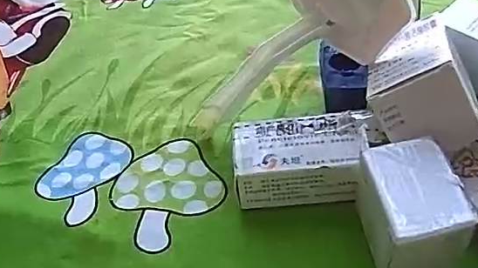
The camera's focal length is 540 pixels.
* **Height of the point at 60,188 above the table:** 0cm
